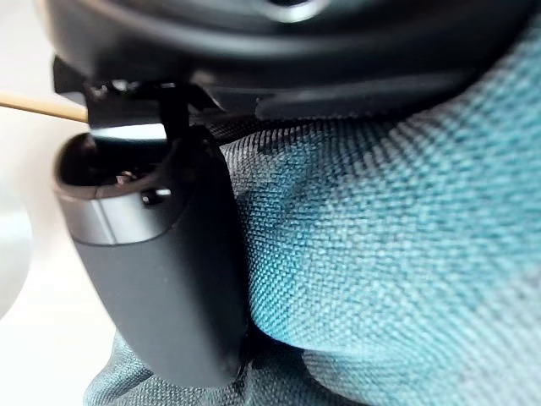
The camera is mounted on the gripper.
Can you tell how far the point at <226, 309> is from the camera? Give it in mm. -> 66mm.
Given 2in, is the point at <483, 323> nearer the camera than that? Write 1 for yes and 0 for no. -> 1
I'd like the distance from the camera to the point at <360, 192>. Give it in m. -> 0.048m from the camera.
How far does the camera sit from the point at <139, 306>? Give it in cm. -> 6.2cm from the camera.
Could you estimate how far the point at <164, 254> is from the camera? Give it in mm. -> The depth is 54mm.
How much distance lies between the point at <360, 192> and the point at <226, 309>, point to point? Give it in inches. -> Best guess: 1.7in.
